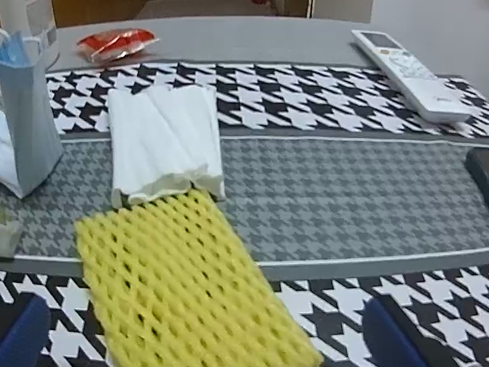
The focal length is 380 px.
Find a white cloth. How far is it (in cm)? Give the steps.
Position in the image: (165, 133)
Endpoints: (112, 149), (219, 139)
Size in pixels = √((219 − 112)² + (149 − 139)²) = 107 px
Real size ≈ 6.4 cm
Distance = focal length × real size / size in pixels = 380 × 6.4 / 107 = 22.7 cm
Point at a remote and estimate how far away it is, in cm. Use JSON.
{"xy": [436, 102], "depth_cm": 25.8}
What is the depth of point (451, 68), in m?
1.204
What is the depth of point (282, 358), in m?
0.125
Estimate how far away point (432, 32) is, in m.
1.125
